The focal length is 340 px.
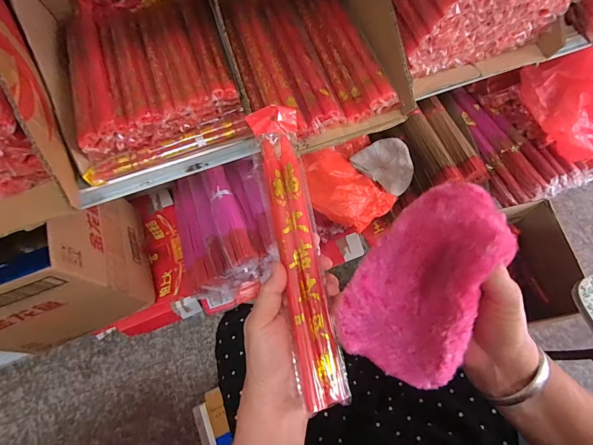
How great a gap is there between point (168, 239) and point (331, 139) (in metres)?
0.78

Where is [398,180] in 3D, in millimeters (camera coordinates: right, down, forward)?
(286, -116, 922)

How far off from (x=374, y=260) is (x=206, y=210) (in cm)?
82.0

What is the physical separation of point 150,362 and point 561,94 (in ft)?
4.91

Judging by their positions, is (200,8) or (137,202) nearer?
(200,8)

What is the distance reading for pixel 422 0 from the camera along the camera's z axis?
0.52 meters

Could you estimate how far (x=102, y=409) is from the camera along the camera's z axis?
1.21 m

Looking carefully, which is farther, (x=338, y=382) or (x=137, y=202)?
(x=137, y=202)

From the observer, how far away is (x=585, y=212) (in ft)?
3.79

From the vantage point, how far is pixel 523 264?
98.8 cm

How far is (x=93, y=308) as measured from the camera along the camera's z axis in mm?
938

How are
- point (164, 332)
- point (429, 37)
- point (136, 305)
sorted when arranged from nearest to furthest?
1. point (429, 37)
2. point (136, 305)
3. point (164, 332)

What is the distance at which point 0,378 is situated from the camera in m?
1.38

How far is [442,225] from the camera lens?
0.703 feet

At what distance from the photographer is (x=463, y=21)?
1.662 feet

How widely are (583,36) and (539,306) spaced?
71.6 cm

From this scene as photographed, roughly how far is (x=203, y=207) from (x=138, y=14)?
0.50 meters

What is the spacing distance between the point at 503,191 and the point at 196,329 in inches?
43.81

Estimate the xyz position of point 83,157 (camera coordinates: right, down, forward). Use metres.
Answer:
(-0.339, -0.104, 0.583)

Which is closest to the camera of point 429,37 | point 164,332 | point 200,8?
point 429,37

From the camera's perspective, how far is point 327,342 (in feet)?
0.97

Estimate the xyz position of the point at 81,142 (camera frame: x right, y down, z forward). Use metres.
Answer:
(-0.329, -0.124, 0.563)
